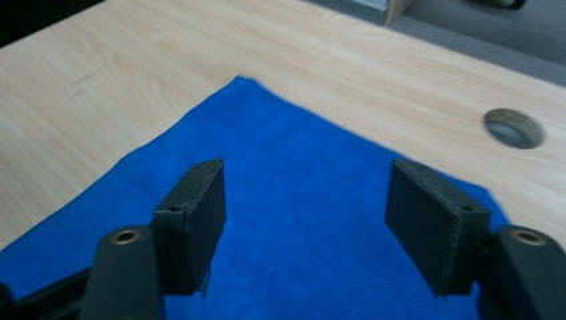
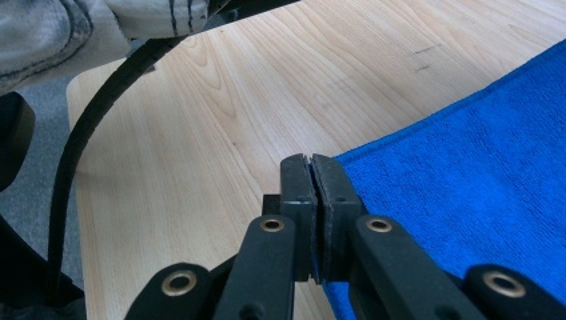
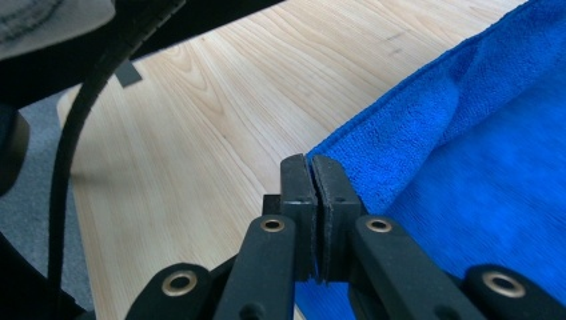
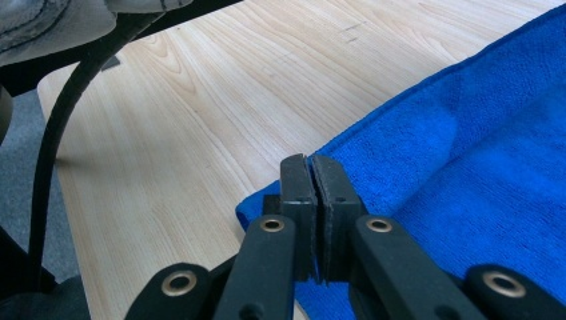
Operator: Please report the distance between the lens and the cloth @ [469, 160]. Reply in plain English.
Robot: The depth is 20.2cm.
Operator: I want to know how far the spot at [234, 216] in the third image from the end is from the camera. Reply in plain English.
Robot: Around 18.9cm.
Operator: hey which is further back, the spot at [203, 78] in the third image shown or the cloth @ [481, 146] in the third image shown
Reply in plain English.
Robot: The more distant is the spot at [203, 78] in the third image shown.
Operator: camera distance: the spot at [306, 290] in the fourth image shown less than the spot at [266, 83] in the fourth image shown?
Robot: Yes.
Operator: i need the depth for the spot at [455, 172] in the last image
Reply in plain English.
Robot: Looks like 19.8cm.
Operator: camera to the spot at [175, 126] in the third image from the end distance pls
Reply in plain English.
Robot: The camera is 23.9cm from the spot at [175, 126] in the third image from the end.
